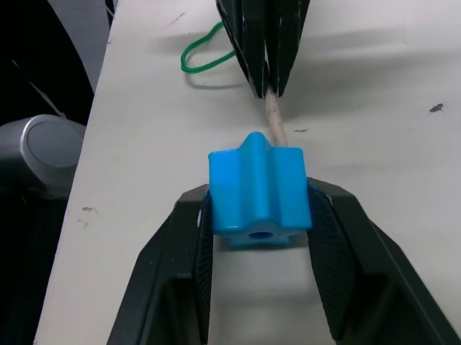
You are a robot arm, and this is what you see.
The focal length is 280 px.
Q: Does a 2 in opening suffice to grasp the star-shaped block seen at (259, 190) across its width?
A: yes
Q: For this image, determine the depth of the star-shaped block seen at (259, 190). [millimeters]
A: 77 mm
